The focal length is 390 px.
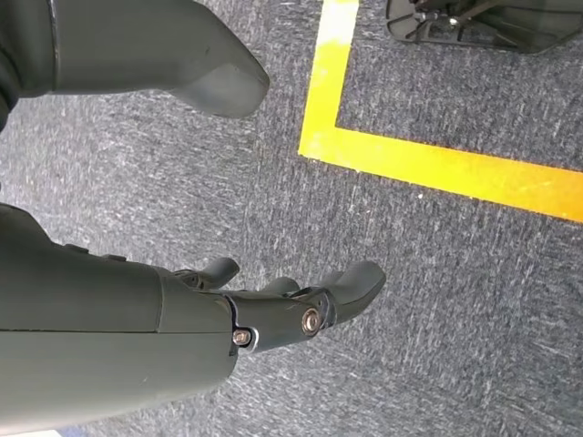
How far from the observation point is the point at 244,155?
0.831m

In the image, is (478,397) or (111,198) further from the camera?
(111,198)

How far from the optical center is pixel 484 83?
0.626 meters

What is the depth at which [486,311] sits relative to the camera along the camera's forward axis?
676 millimetres

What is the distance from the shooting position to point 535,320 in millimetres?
647

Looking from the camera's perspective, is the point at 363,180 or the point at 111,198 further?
the point at 111,198

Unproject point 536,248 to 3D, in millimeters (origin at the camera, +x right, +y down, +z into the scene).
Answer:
(386, 47, 629)

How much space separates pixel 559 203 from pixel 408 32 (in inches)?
13.94

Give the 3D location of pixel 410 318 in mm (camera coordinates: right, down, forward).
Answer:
(220, 186, 735)

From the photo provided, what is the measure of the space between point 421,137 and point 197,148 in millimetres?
480

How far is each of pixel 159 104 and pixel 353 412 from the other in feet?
2.656

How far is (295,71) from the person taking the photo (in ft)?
2.478

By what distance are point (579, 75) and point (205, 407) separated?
1.034m

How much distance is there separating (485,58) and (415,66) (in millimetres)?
103

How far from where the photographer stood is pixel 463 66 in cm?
63.5

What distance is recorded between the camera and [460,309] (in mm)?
694

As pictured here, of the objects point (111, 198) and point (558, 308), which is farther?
point (111, 198)

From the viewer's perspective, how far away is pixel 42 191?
115.3 cm

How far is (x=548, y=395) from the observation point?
2.147 feet

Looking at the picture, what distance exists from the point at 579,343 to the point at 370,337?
334 millimetres

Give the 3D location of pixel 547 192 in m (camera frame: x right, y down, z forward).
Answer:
(0.390, -0.040, 0.611)
